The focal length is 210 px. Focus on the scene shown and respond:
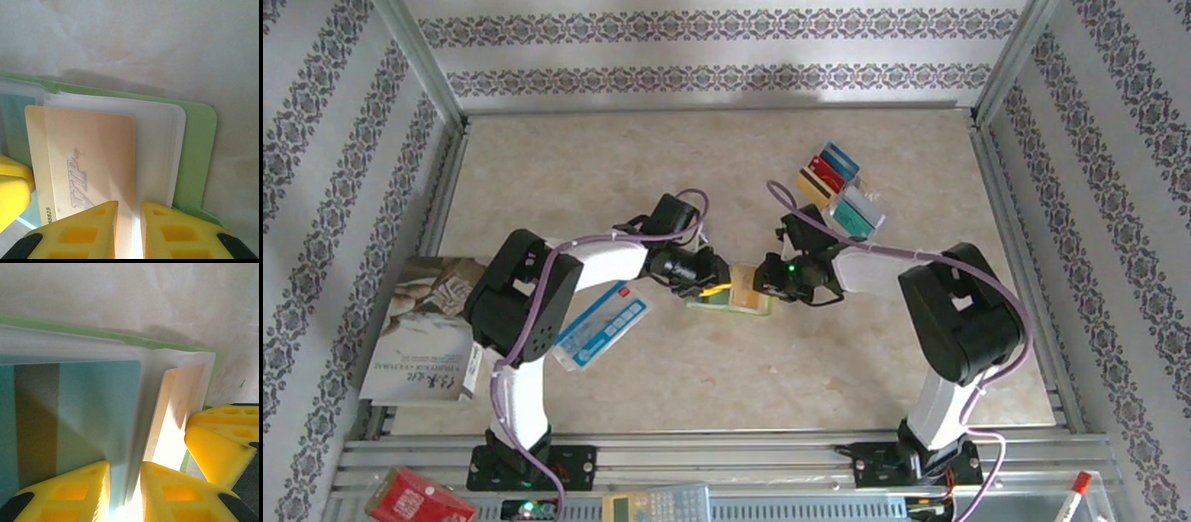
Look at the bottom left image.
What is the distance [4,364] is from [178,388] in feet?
0.28

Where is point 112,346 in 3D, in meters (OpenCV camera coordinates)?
(-0.007, -0.018, 0.081)

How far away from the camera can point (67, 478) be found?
72 mm

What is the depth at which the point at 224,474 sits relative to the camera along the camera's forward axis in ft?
0.36

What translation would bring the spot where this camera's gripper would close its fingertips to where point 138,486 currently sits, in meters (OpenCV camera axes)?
(0.007, 0.018, 0.026)

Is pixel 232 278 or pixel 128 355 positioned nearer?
pixel 128 355

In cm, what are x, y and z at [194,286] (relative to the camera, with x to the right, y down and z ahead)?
(3.2, -5.3, 10.7)

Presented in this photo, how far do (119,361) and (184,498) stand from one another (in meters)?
0.05

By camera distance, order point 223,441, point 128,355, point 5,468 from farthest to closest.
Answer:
point 223,441, point 128,355, point 5,468

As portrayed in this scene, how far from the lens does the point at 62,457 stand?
0.08 m

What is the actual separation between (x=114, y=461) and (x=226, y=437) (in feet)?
0.20

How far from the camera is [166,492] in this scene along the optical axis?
70 mm

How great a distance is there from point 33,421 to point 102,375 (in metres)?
0.03

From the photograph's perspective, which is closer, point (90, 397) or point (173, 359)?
point (90, 397)

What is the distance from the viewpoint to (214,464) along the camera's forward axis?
0.375ft

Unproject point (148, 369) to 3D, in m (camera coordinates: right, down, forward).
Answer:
(0.009, -0.010, 0.098)

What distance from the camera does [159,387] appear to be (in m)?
0.10

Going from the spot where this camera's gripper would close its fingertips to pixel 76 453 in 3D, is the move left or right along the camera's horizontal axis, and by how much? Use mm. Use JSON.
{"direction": "left", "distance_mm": 18}

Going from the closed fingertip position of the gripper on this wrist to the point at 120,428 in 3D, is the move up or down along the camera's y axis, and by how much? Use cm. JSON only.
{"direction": "up", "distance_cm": 1.9}

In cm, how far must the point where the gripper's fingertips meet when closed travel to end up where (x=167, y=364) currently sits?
5.3

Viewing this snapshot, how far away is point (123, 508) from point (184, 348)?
0.10 m

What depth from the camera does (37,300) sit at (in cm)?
6.0

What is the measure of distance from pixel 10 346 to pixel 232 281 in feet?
0.43

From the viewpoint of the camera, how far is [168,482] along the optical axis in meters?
0.07

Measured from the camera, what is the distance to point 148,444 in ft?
0.37

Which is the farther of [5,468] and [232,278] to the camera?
[232,278]

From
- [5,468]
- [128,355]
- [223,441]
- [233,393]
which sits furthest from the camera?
[233,393]
